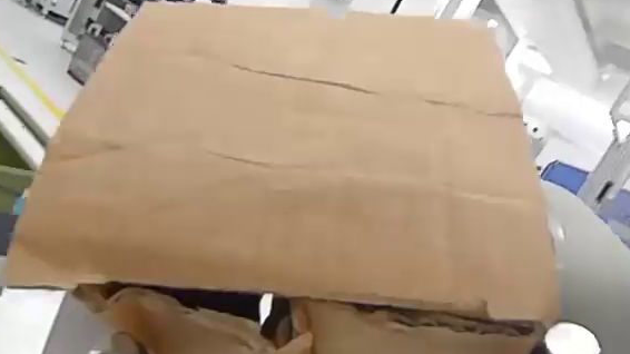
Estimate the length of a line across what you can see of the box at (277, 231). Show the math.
Physical size ≈ 8.1 cm
Opposite edges: (26, 204), (554, 261)
Size in pixels = √((554 − 26)² + (261 − 204)²) = 531 px
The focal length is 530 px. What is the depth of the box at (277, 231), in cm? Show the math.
Distance from the camera = focal length × physical size / size in pixels = 530 × 8.1 / 531 = 8.1 cm
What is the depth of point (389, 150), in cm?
9.0
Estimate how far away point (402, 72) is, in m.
0.10
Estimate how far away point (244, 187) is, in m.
0.09
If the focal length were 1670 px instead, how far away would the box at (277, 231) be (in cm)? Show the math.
Distance from the camera = focal length × physical size / size in pixels = 1670 × 8.1 / 531 = 25.5 cm
